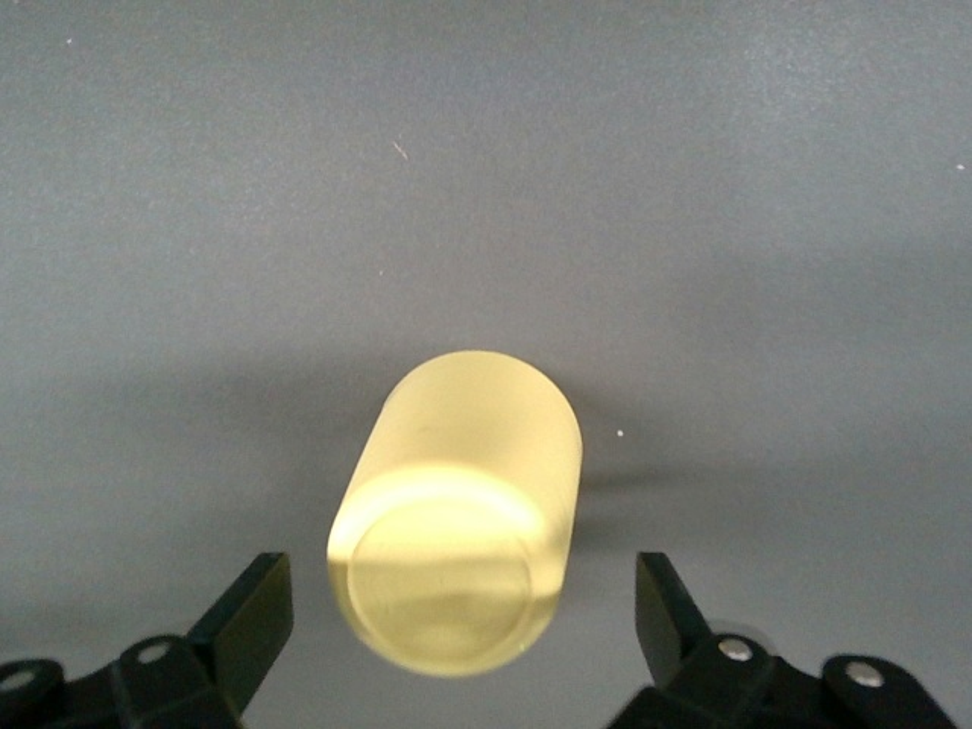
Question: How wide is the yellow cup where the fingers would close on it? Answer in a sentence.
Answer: The breadth of the yellow cup is about 5.9 cm.

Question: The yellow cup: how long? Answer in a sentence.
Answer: The physical length of the yellow cup comes to roughly 10.1 cm.

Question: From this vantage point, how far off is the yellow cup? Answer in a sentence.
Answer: The estimated depth of the yellow cup from the camera is 13.3 cm.

